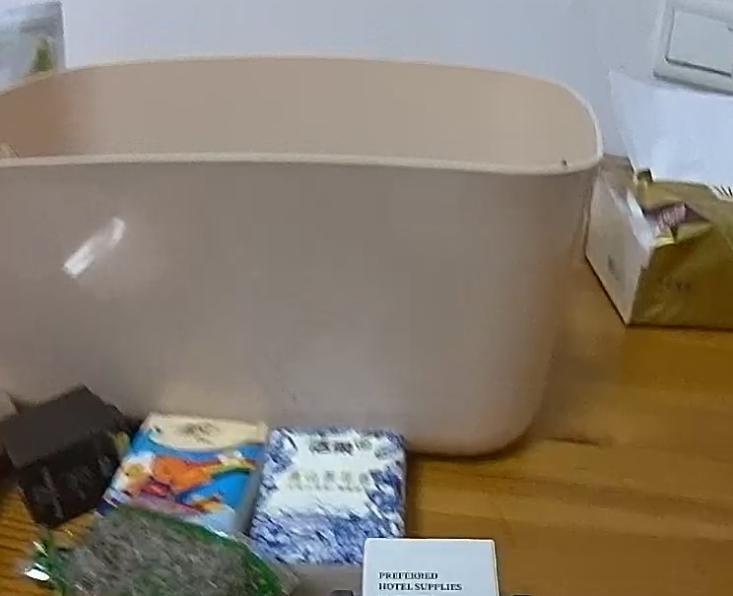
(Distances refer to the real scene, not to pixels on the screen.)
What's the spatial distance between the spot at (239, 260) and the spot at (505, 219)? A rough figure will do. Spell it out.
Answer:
Eight centimetres
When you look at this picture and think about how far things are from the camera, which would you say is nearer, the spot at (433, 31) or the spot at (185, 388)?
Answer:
The spot at (185, 388)
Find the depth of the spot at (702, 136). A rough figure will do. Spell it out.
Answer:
Forty-two centimetres
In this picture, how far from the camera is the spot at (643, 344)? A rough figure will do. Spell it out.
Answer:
Thirty-seven centimetres
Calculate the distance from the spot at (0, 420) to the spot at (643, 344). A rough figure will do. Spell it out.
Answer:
Thirty-one centimetres
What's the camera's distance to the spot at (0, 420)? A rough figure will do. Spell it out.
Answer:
Twenty-five centimetres
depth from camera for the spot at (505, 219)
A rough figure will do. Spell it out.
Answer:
Twenty-two centimetres
